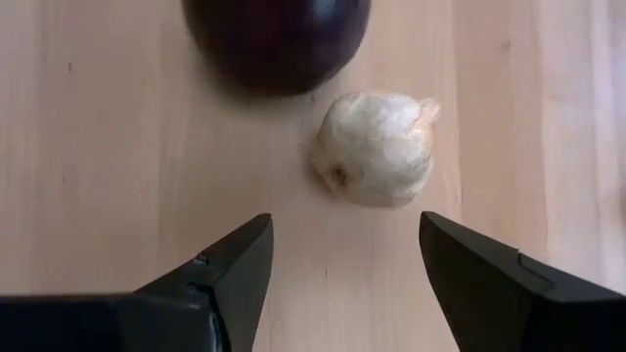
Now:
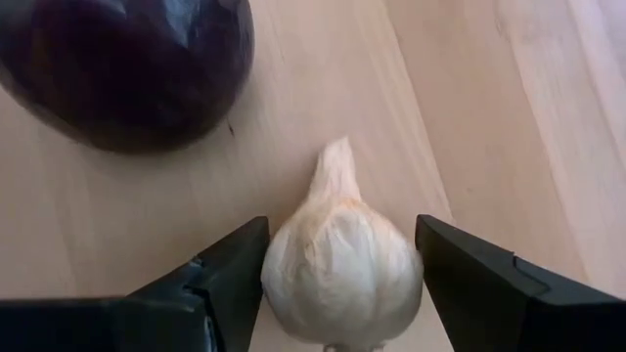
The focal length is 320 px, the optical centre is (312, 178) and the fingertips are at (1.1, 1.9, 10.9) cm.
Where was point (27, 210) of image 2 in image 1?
[136, 117]
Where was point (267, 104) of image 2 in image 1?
[345, 87]
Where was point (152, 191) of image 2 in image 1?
[237, 130]
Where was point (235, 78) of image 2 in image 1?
[346, 59]
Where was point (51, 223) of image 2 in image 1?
[152, 134]
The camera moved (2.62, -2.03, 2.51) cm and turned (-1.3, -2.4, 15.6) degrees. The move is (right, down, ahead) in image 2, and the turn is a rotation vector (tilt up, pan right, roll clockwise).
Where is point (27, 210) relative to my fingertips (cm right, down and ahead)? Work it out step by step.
Same point in image 1: (136, 117)
Lens distortion: small
Corrected for the turn = (136, 117) rotated by (1.3, 2.4, -15.6) degrees = (142, 158)
Shift in x = 142 − 27 = 115 px
Pixels from centre = 142 − 312 = -170 px
Depth = (focal length × move right − pixels from centre × move ahead) ÷ shift = (320 × 2.62 − (-170) × 2.51) ÷ 115 = (838.4 − (-426.7)) ÷ 115 = 1265.1 ÷ 115 = 11.0 cm
Right of the camera = (x − centre x) × depth ÷ focal length = (27 − 312) × 11.0 ÷ 320 = -9.8 cm
Down from the camera = (y − centre y) × depth ÷ focal length = (210 − 178) × 11.0 ÷ 320 = 1.1 cm
Offset = (right, down, depth) − fingertips = (-9.8, 1.1, 11.0) − (1.1, 1.9, 10.9) = (-10.9, -0.8, 0.1) cm
Between the fingers? no
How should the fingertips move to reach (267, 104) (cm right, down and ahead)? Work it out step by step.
Same point in image 1: (345, 87)
Lens distortion: small
Corrected for the turn = (345, 87) rotated by (1.3, 2.4, -15.6) degrees = (332, 71)
Shift in x = 332 − 267 = 65 px
Pixels from centre = 332 − 312 = 20 px
Depth = (focal length × move right − pixels from centre × move ahead) ÷ shift = (320 × 2.62 − 20 × 2.51) ÷ 65 = (838.4 − 50.2) ÷ 65 = 788.2 ÷ 65 = 12.1 cm
Right of the camera = (x − centre x) × depth ÷ focal length = (267 − 312) × 12.1 ÷ 320 = -1.7 cm
Down from the camera = (y − centre y) × depth ÷ focal length = (104 − 178) × 12.1 ÷ 320 = -2.8 cm
Offset = (right, down, depth) − fingertips = (-1.7, -2.8, 12.1) − (1.1, 1.9, 10.9) = (-2.8, -4.7, 1.2) cm
Between the fingers? no
